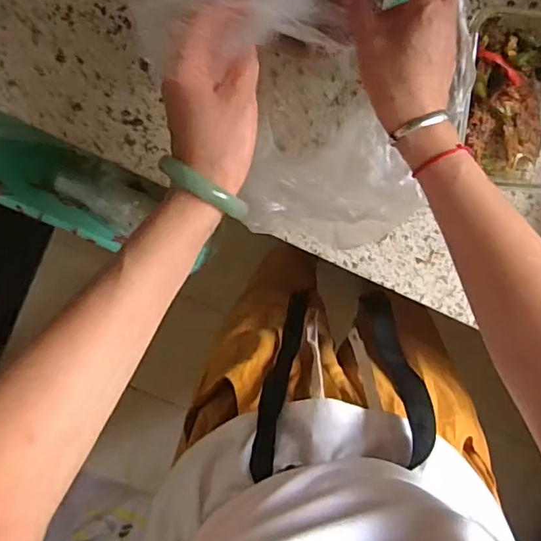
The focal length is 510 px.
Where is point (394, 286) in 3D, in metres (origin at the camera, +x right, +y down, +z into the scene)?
(0.130, 0.013, 0.519)

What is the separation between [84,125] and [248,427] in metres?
0.313

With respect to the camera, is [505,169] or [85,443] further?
[505,169]

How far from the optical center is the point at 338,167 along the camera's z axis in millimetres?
405

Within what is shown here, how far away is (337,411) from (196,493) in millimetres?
126

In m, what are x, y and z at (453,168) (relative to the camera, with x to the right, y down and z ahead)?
(0.121, -0.068, 0.313)

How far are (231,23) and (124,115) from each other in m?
0.203

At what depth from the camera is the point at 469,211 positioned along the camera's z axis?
0.311 metres

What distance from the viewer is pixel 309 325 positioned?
0.617 metres

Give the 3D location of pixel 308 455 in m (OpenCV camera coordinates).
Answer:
(0.035, 0.142, 0.433)

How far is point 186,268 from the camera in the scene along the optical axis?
35.2 centimetres

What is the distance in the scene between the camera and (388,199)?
40.6 cm

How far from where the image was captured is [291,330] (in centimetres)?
61.0

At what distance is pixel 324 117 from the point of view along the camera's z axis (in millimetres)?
468

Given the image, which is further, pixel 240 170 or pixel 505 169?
pixel 505 169

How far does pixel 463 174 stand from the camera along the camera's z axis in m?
0.312

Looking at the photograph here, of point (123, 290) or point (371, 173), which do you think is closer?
point (123, 290)

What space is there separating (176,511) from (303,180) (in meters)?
0.277

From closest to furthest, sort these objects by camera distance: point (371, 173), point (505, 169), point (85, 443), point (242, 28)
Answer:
point (242, 28) < point (85, 443) < point (371, 173) < point (505, 169)

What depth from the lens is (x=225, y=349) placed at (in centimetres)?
63.5

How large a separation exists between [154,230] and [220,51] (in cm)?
12.1

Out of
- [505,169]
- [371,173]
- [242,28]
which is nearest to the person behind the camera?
[242,28]

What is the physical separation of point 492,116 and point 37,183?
502 millimetres
